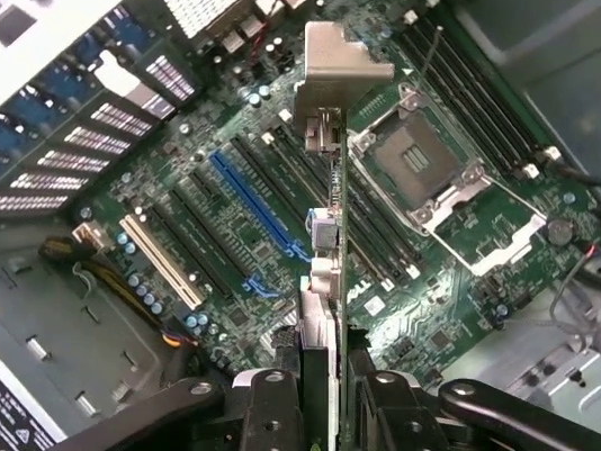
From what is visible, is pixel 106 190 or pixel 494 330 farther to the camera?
pixel 494 330

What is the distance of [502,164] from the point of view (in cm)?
33.5

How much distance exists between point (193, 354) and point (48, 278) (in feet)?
0.339

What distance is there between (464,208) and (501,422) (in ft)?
0.883

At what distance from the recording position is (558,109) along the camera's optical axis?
310 millimetres

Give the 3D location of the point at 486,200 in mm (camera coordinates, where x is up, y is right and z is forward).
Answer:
(19, 143, 341)

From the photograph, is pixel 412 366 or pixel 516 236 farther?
pixel 412 366

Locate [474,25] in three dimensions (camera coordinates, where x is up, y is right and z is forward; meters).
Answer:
(0.150, 0.130, 0.327)

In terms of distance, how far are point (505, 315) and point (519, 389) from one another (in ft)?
0.232

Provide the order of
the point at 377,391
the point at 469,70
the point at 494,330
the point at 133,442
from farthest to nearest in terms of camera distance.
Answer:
the point at 494,330
the point at 469,70
the point at 377,391
the point at 133,442

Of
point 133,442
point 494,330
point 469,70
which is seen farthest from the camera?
point 494,330

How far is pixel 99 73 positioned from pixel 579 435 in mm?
242

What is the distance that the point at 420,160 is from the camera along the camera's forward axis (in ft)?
1.109

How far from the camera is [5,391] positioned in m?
0.200

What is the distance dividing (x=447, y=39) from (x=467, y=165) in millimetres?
96

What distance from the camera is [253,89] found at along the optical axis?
1.094 feet

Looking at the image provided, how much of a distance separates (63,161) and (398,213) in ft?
0.766

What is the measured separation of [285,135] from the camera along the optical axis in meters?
0.329

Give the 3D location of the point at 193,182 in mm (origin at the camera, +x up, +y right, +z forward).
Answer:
(33, -82, 337)

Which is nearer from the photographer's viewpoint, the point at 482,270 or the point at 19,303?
the point at 19,303

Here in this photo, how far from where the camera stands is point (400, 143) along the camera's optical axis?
1.100ft

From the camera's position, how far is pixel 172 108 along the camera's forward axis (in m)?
0.323

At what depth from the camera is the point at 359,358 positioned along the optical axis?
0.428 ft
